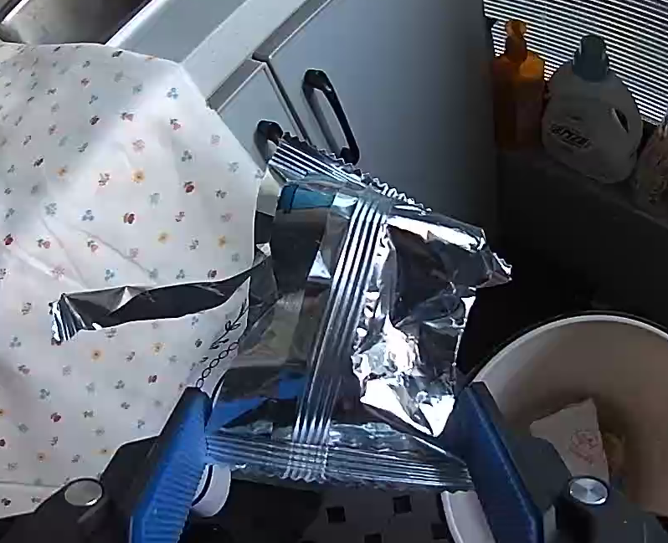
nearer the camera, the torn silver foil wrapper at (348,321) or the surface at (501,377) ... the torn silver foil wrapper at (348,321)
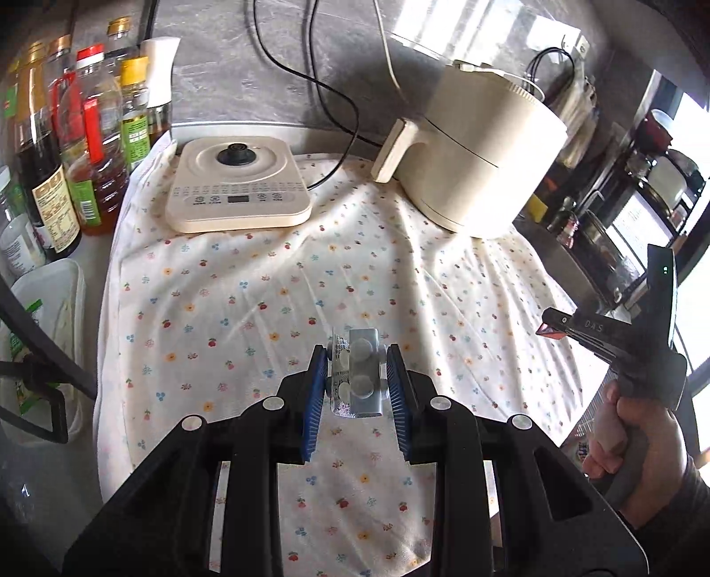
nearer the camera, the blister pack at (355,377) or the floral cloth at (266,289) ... the blister pack
